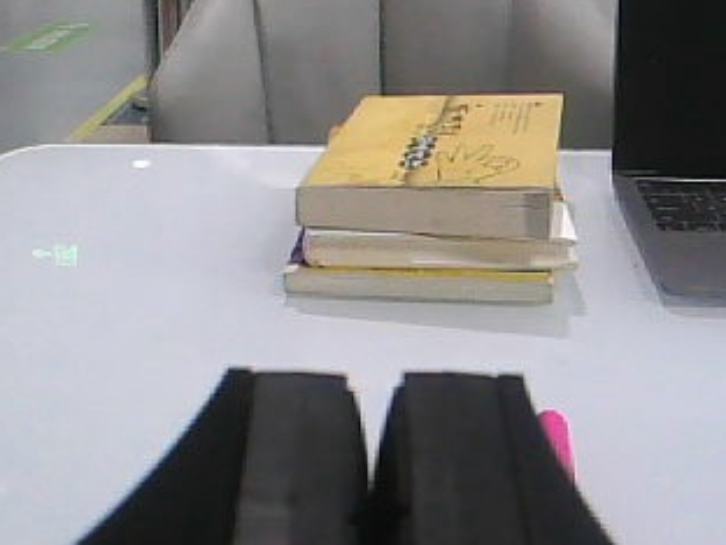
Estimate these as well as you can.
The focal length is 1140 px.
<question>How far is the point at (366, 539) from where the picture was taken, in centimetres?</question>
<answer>Depth: 9.1 centimetres.</answer>
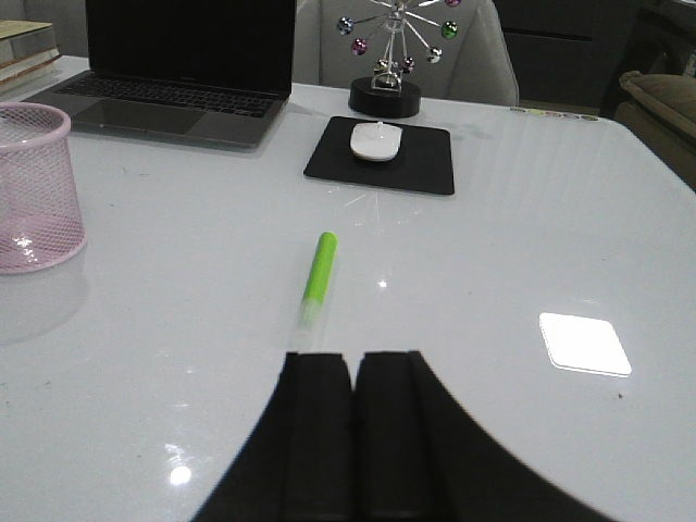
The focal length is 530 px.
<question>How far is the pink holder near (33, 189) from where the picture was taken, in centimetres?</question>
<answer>Depth: 36.8 centimetres.</answer>
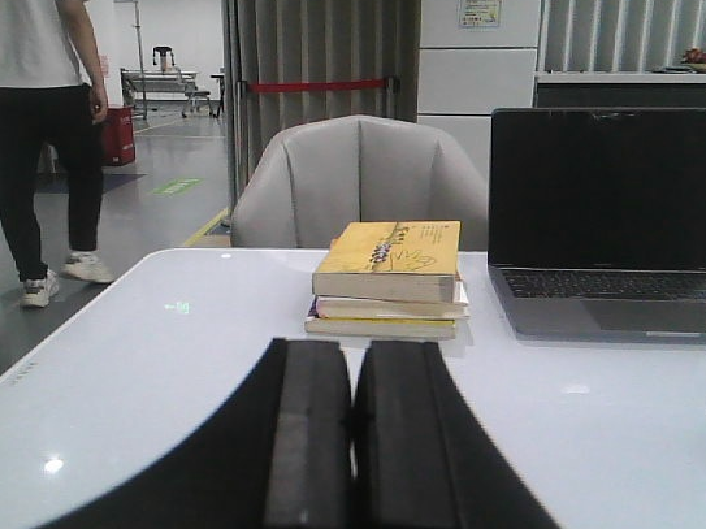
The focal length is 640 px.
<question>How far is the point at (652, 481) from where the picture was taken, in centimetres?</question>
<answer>Depth: 43.5 centimetres.</answer>
